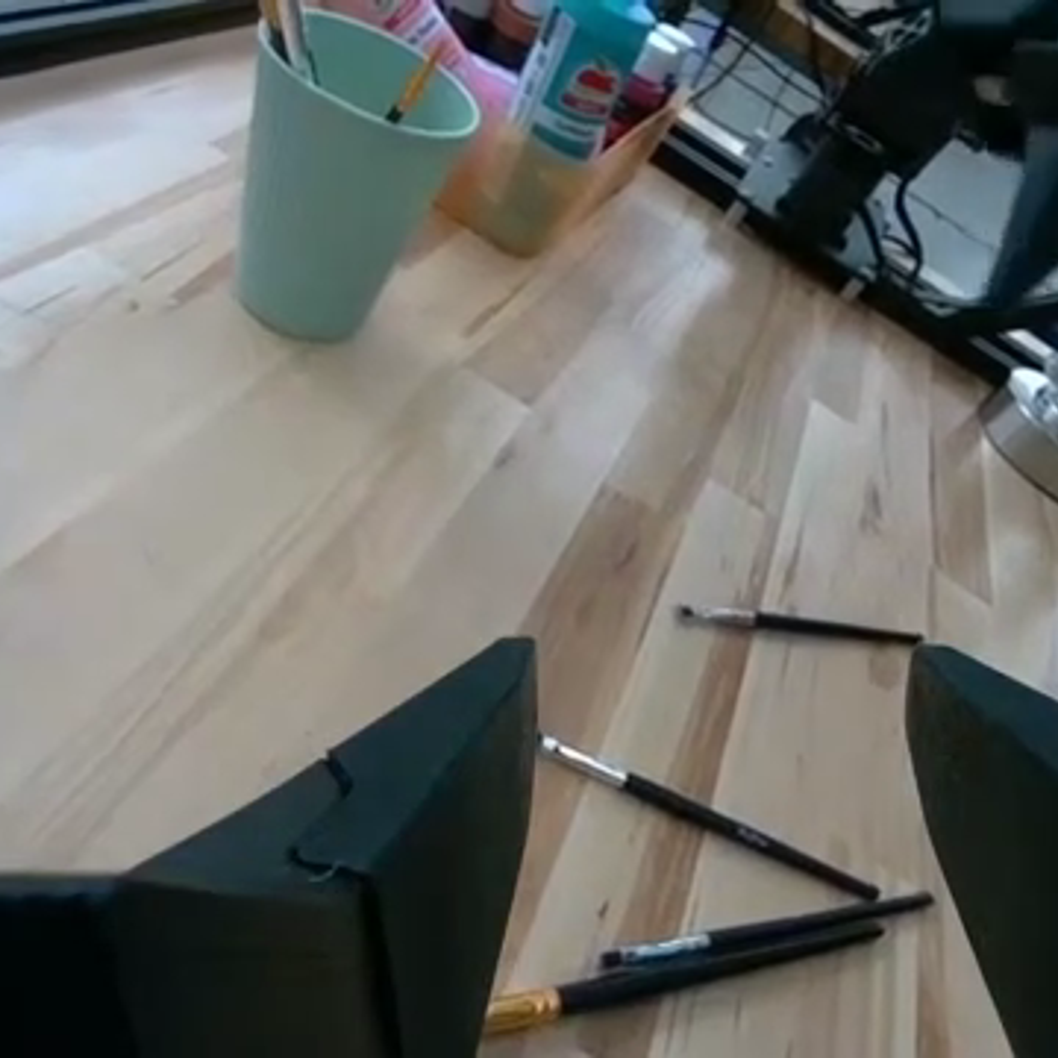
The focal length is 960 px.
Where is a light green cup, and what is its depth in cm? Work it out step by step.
Location: (345, 174)
Edge pixels: (248, 169), (436, 188)
Span in the image = sqrt((436 - 248)^2 + (188 - 169)^2) = 189 px
Real span: about 6.8 cm
Distance from the camera = focal length * real span / span in the image = 960 * 6.8 / 189 = 34.5 cm
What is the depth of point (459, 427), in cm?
40.7
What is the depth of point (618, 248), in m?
0.614
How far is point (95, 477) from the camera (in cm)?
30.1
